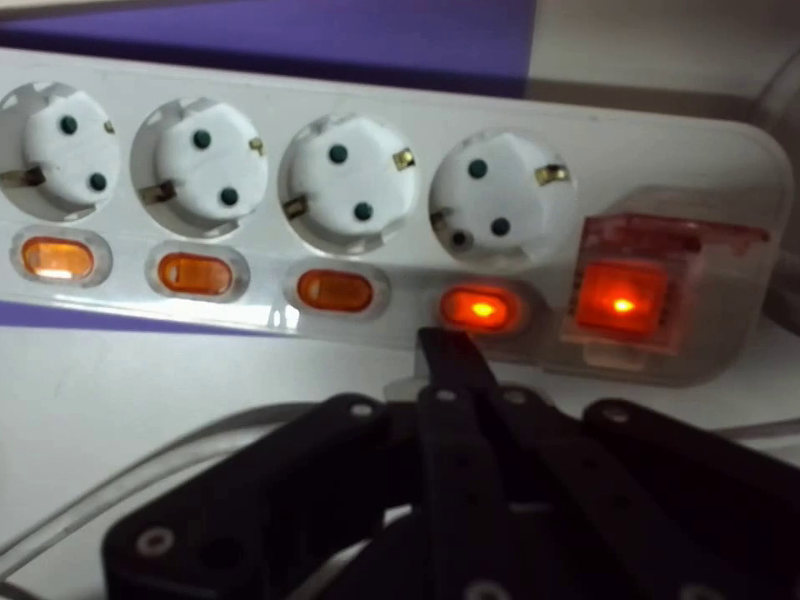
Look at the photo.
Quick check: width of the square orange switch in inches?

0.9 inches

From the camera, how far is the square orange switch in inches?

6.7 inches

